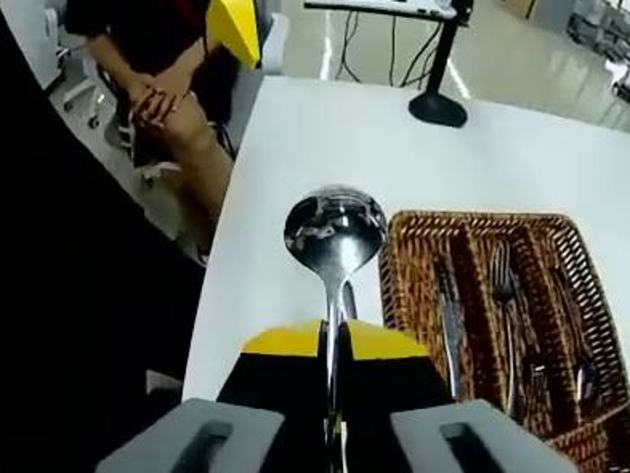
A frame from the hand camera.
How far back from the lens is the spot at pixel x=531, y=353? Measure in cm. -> 29 centimeters, roughly.
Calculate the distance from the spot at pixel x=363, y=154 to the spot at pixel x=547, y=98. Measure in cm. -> Straight line: 269 centimeters.
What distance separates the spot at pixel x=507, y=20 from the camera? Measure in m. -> About 3.25 meters.
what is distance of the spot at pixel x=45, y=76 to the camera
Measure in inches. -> It's 58 inches away.
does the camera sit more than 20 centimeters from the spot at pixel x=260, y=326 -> yes
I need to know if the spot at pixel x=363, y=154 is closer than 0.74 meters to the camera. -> yes
